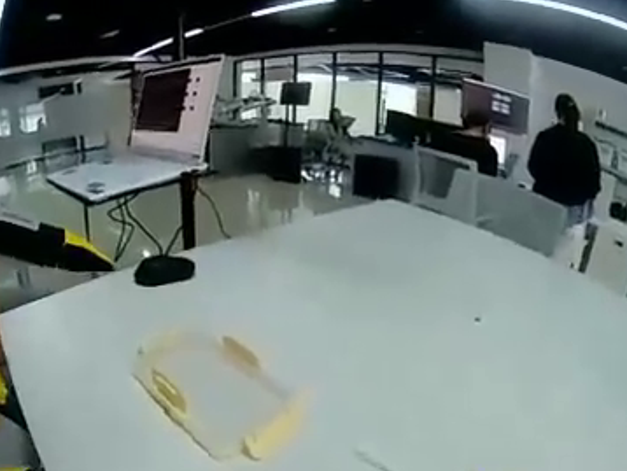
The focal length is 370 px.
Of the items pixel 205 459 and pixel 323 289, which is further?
pixel 323 289

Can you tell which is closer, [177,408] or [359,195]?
[177,408]

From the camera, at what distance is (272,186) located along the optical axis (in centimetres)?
489.2

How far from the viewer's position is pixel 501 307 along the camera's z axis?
0.605m

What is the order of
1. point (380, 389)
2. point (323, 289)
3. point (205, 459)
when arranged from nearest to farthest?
point (205, 459)
point (380, 389)
point (323, 289)

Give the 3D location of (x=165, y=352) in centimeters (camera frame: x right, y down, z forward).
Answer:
(-17.2, 13.6, 39.1)

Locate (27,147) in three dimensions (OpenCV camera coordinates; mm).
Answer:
(-4147, -1553, 4240)

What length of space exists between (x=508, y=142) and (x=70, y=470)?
3.403 meters

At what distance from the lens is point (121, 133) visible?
509.1cm

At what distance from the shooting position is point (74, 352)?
36.2 centimetres

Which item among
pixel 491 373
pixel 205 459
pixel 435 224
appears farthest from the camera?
pixel 435 224

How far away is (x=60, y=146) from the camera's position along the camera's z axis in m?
4.545

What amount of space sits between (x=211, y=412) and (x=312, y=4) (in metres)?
5.363

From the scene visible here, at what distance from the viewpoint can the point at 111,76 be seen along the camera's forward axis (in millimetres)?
4922

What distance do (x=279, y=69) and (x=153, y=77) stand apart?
229.77 inches

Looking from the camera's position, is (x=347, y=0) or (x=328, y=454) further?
(x=347, y=0)

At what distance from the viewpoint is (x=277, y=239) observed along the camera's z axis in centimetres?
78.3

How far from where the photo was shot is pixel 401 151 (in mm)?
4438

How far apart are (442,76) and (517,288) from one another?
18.908ft

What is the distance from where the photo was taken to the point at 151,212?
3418mm

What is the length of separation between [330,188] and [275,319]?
15.376ft

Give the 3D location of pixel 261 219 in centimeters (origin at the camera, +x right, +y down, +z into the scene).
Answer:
(-48.2, -15.0, 346.7)

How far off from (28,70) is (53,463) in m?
6.311
